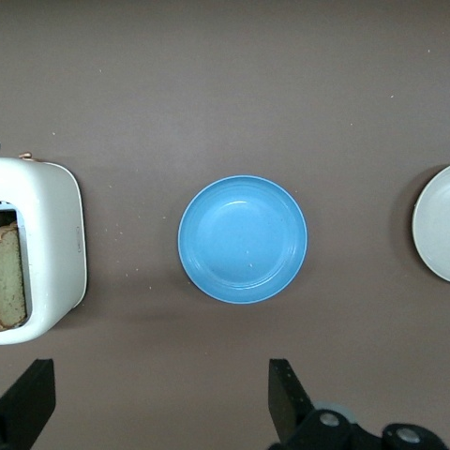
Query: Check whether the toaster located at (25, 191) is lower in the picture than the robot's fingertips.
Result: No.
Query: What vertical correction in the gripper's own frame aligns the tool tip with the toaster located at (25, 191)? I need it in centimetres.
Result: Shift 8 centimetres up.
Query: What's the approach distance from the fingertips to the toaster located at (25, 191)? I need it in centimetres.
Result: 26 centimetres more.
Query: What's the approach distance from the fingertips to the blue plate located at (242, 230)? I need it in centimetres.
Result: 41 centimetres more.
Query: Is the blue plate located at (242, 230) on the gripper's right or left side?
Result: Easy: right.
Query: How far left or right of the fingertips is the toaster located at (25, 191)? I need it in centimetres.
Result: About 17 centimetres left.
